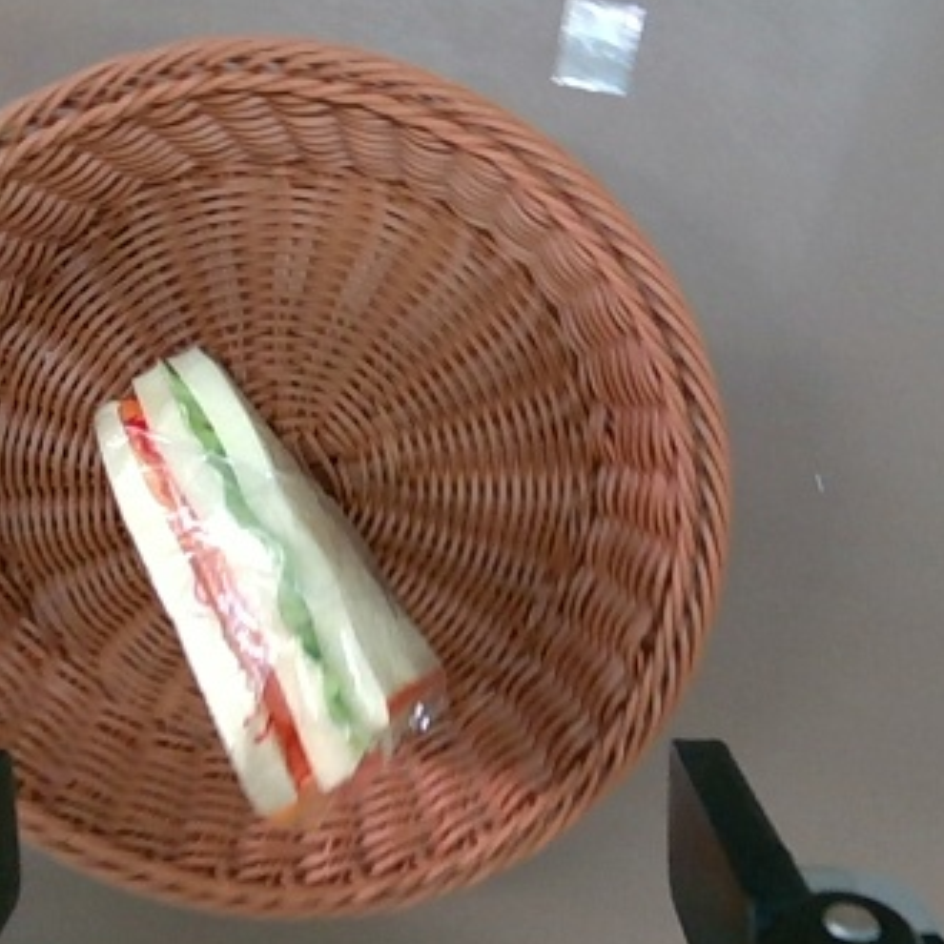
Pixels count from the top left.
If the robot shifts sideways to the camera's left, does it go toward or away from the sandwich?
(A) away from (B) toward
B
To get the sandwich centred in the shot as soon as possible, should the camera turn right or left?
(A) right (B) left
B
